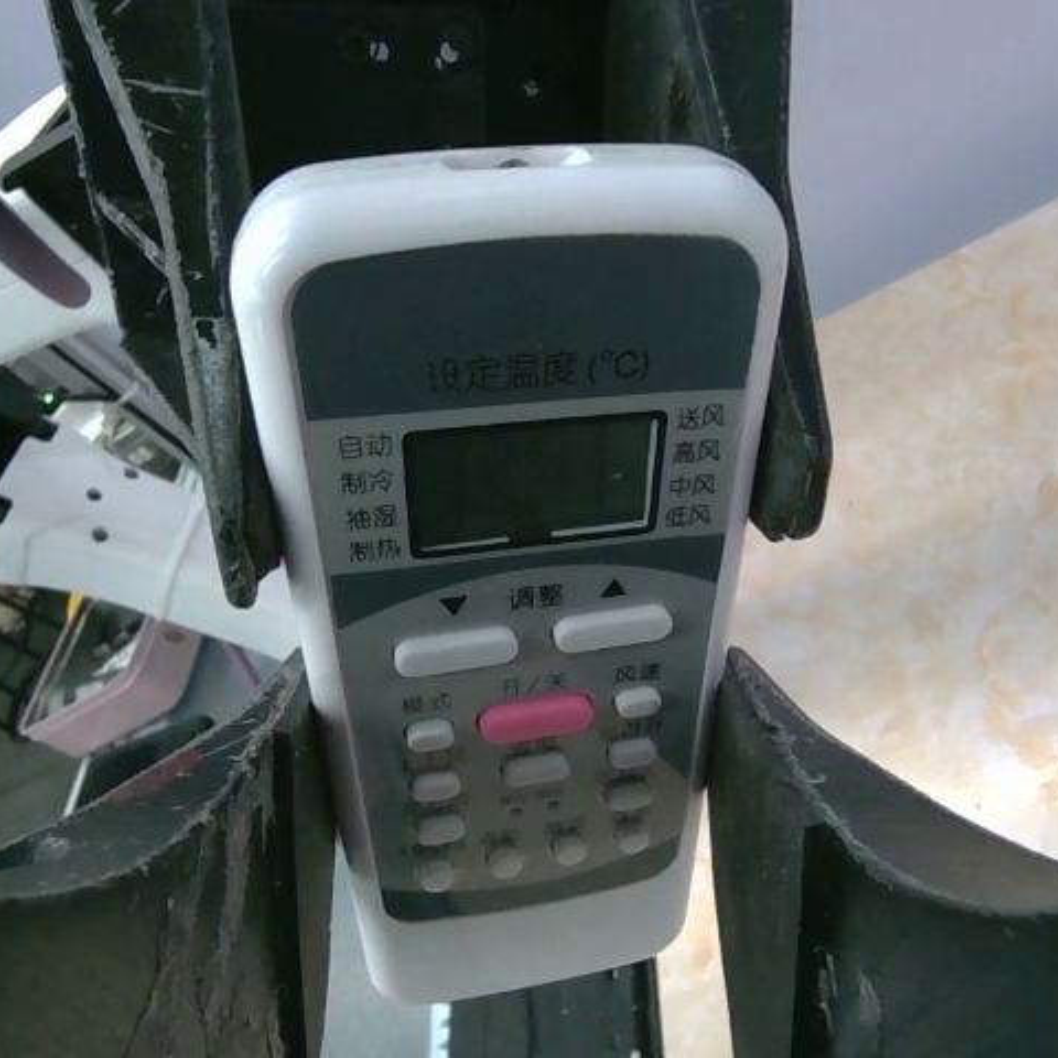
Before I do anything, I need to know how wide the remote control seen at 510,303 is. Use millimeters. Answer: 50 mm
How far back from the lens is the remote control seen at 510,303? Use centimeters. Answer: 9 cm
